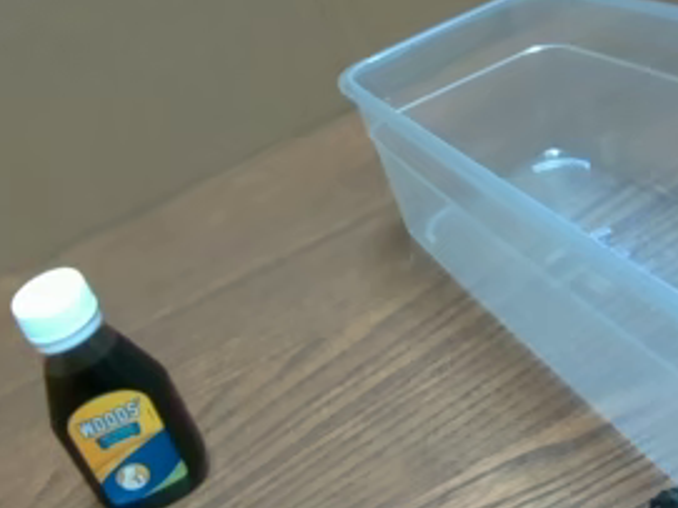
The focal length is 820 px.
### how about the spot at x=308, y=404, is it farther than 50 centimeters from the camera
No.

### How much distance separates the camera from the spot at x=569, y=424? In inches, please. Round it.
~13 inches.

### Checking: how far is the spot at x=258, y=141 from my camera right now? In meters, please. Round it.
~0.63 meters.

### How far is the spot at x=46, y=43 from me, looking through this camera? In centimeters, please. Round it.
~54 centimeters.

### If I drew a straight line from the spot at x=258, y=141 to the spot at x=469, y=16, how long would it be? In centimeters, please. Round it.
~23 centimeters.

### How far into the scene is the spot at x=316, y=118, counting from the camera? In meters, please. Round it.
~0.64 meters.

